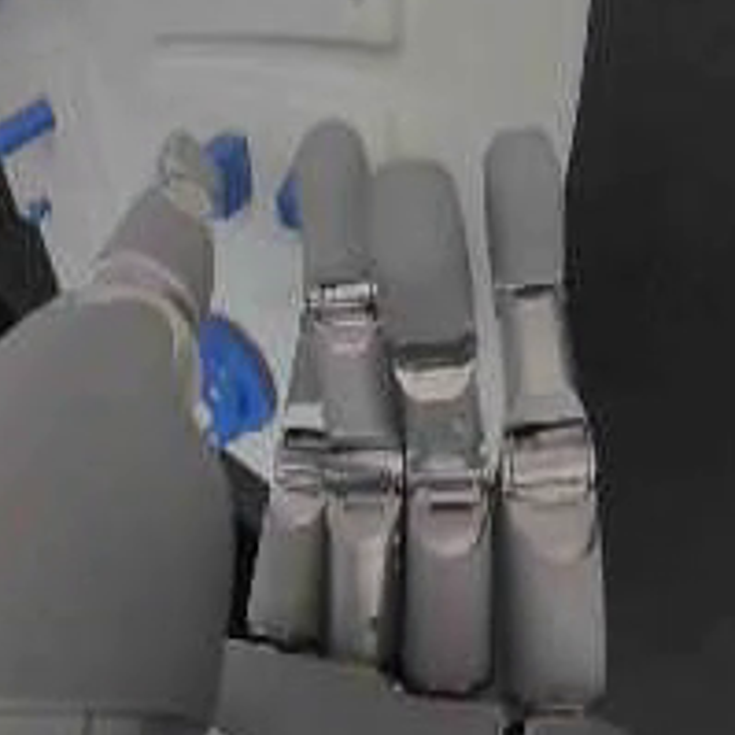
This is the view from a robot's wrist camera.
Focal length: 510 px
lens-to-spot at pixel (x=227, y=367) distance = 25 centimeters
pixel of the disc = (x=227, y=385)
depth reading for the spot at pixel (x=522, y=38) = 12 centimeters
